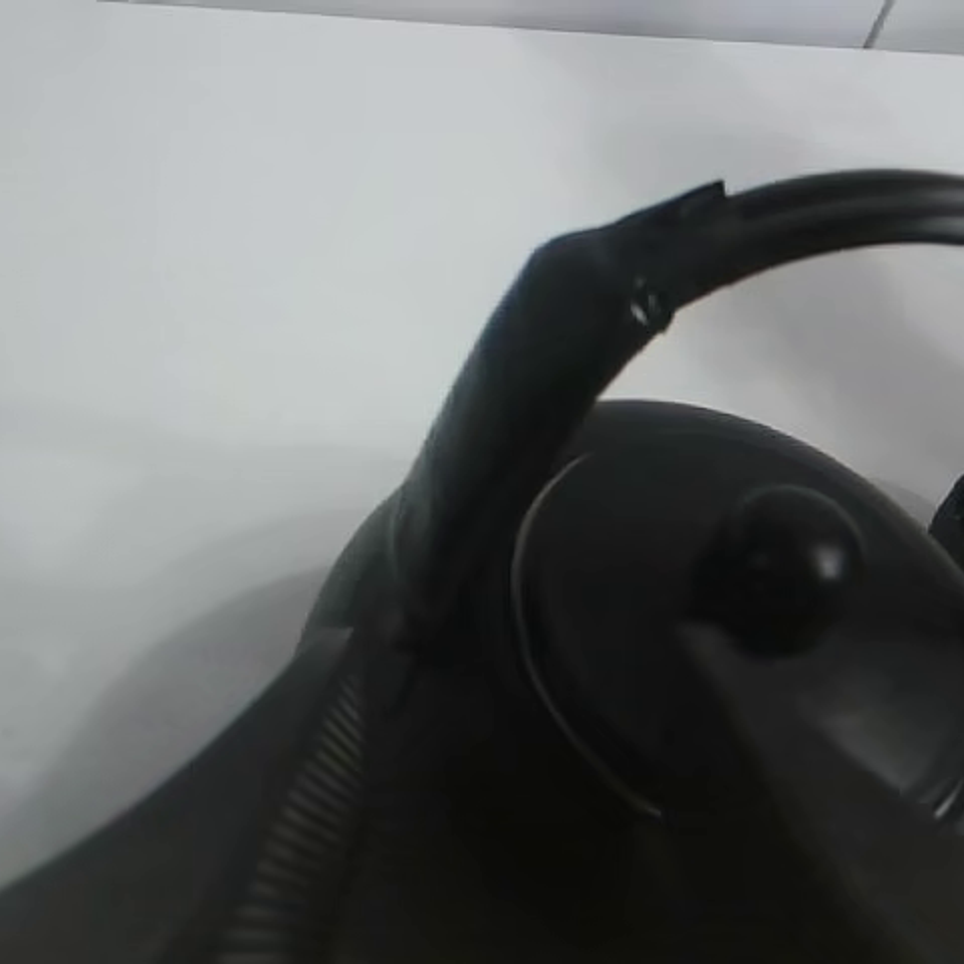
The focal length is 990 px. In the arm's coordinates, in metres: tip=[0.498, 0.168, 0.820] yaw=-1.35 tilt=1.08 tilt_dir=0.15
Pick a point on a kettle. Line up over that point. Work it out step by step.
Kettle: at (637, 691)
Going straight down, the gripper lands at: (481, 782)
Error right in the picture ≈ 0.021 m
Error up in the picture ≈ 0.010 m
Picture right, in the arm's axes = (cos(yaw), sin(yaw)) = (cos(-1.35), sin(-1.35)) = (0.219, -0.976)
Picture up, in the arm's axes = (-sin(yaw), cos(yaw)) = (0.976, 0.219)
Move = error right · picture right + error up · picture up = 0.021 · (0.219, -0.976) + 0.010 · (0.976, 0.219) = (0.014, -0.018) m
New position = tip + move = (0.498, 0.168) + (0.014, -0.018) = (0.512, 0.150) m
Length of the move = √(0.014² + (-0.018)²) = 0.023 m
Lined up before moving (within 0.02 m)? 0.023 ≥ 0.02, so no
